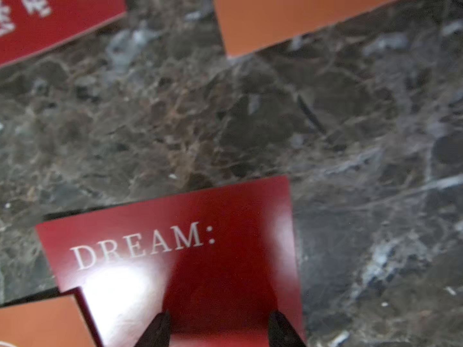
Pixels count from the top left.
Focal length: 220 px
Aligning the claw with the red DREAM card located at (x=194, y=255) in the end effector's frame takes 1.0 cm to the left and 2.9 cm up.
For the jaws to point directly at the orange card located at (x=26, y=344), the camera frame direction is down.
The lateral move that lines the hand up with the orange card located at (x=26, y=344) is 8.6 cm to the left.
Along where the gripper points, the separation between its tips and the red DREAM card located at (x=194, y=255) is 0.7 cm.
